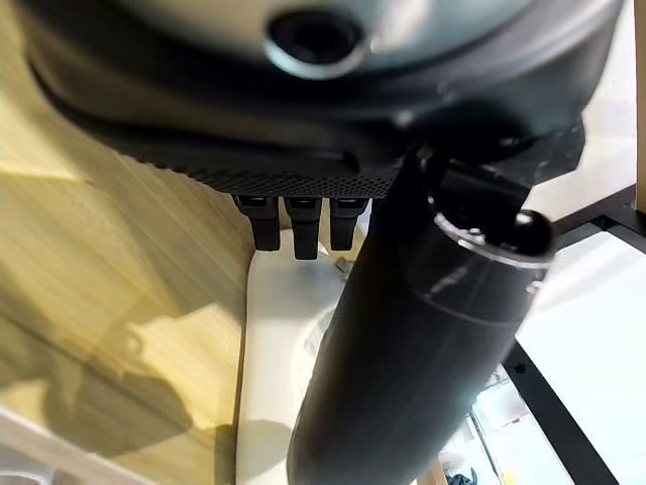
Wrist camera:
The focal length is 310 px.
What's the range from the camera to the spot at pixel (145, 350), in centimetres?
13.3 centimetres
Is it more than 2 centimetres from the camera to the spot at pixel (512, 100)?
yes
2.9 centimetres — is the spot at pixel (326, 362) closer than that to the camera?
no
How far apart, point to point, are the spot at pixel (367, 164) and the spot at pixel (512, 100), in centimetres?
2.5 centimetres
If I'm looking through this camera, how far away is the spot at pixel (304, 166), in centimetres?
6.2 centimetres
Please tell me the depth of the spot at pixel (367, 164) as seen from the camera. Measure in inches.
2.4 inches
